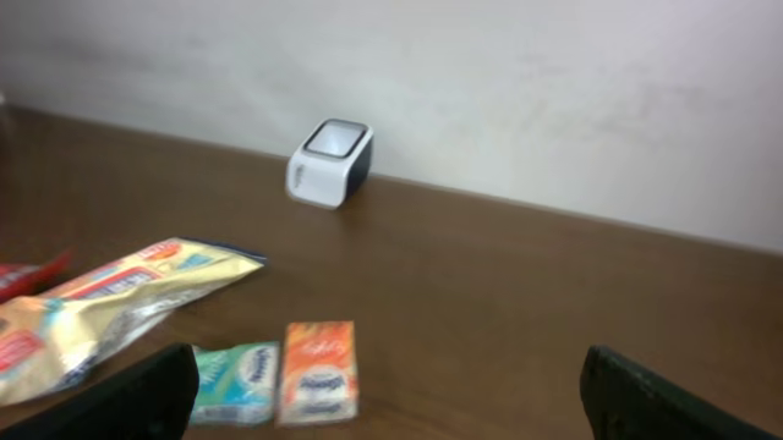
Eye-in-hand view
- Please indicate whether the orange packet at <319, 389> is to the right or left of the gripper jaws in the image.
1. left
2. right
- 1
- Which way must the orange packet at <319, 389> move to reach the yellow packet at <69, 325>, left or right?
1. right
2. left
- 2
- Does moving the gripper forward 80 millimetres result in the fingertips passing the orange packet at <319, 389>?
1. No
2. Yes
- 1
